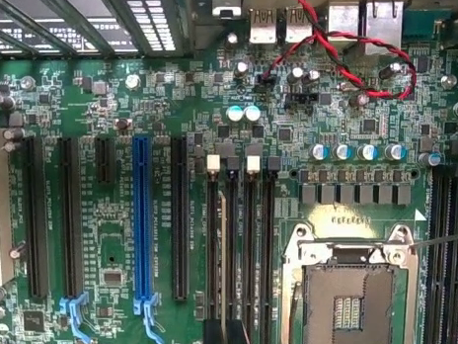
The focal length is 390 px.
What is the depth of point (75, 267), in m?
0.218
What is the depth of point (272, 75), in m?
0.191
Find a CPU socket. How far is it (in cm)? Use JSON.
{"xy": [352, 304], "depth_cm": 22.1}
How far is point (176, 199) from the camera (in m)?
0.214
